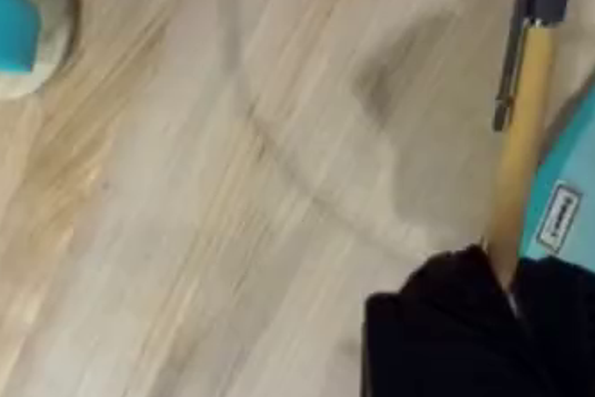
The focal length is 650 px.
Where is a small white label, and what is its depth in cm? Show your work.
Location: (563, 206)
Endpoints: (548, 248), (570, 189)
Apparent size = sqrt((570 - 548)**2 + (248 - 189)**2) = 63 px
Real size ~ 3.1 cm
Distance from the camera = focal length * real size / apparent size = 650 * 3.1 / 63 = 32.0 cm
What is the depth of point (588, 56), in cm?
34.5
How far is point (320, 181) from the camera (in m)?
0.387
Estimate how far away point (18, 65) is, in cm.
32.6
